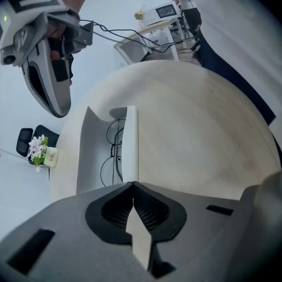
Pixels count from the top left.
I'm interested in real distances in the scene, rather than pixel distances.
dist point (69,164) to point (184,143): 36.6 centimetres.
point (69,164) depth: 24.2 centimetres.
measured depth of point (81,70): 75.8 centimetres.
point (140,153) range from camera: 13.1 centimetres.
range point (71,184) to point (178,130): 32.6 centimetres.
